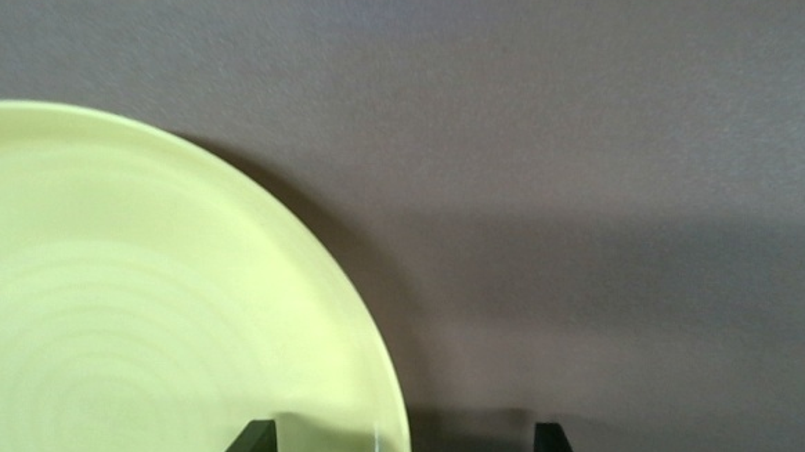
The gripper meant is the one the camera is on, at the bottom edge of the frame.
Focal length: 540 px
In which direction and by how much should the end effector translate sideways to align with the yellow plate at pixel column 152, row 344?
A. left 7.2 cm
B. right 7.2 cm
A

